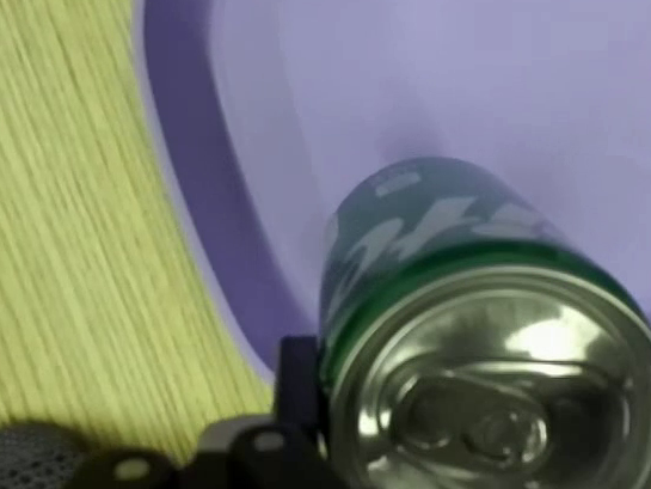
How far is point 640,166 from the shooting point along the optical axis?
262 mm

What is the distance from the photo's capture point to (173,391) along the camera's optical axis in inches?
11.22

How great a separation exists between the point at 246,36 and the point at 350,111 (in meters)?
0.038

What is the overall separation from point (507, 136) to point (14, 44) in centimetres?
15.2

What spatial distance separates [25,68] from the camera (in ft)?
0.895

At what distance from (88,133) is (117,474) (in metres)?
0.180

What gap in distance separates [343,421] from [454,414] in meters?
0.018

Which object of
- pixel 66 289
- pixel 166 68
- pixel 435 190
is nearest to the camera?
pixel 435 190

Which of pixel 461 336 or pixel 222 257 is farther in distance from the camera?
pixel 222 257

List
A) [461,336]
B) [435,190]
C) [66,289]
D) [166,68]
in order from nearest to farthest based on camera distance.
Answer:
[461,336], [435,190], [166,68], [66,289]

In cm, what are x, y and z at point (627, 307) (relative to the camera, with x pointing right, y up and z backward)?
(4.7, -1.0, -13.6)

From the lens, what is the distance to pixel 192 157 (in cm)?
25.5

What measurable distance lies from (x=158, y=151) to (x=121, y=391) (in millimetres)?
91

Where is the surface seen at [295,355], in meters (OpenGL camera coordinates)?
(-0.005, -0.020, -0.153)

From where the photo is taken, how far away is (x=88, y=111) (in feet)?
0.896

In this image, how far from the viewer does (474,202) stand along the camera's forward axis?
0.167m

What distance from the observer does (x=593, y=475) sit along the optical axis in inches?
5.52

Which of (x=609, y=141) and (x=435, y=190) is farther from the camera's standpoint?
(x=609, y=141)

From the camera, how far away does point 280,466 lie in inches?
4.56

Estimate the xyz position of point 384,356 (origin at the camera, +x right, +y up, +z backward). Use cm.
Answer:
(0.9, -1.8, -13.8)

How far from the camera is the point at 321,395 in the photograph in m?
0.141

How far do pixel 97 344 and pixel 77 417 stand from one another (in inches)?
1.07

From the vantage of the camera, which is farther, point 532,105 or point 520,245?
point 532,105
